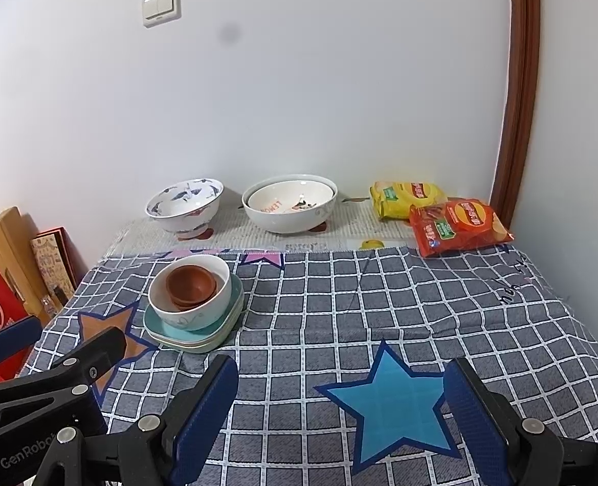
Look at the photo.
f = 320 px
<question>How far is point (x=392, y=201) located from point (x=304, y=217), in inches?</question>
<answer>7.4</answer>
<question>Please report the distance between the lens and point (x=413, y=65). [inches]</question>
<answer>23.1</answer>
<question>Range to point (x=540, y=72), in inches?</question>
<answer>19.0</answer>
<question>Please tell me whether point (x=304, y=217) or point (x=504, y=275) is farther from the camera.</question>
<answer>point (x=304, y=217)</answer>
